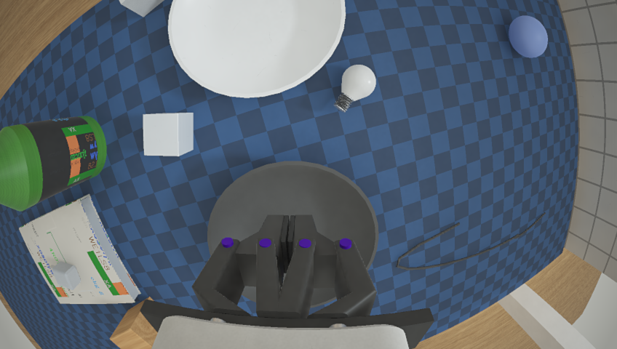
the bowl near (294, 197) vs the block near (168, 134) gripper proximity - The bowl
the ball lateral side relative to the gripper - Right
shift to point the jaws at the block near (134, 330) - 179 mm left, 158 mm down
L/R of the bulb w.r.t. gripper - Right
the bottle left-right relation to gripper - Left
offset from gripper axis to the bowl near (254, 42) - 37 mm left, 90 mm up
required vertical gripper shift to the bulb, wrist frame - 55 mm up
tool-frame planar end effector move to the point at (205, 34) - 78 mm left, 102 mm up
